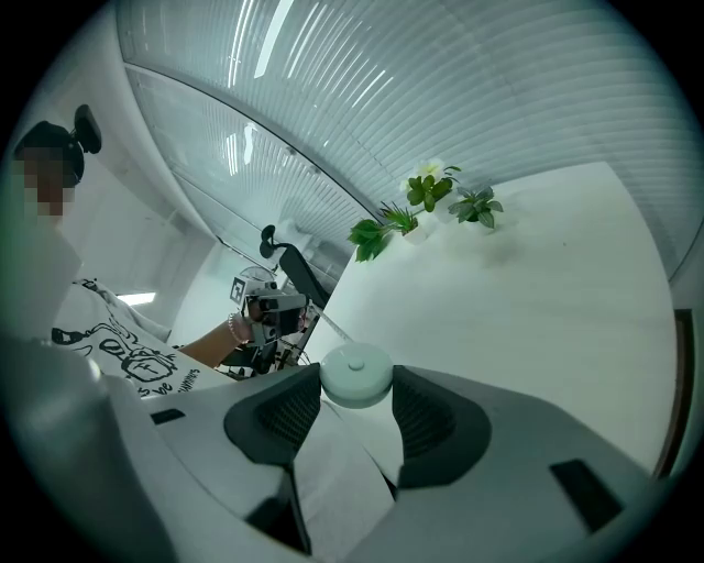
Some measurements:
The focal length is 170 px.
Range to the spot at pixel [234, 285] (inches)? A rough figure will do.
13 inches

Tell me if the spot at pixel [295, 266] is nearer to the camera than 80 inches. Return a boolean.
true

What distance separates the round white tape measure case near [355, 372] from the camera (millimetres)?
105 millimetres

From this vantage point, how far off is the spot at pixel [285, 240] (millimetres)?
1429 millimetres

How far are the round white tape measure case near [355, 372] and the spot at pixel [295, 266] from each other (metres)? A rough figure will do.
1.11 metres

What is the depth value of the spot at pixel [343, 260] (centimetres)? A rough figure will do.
130 centimetres

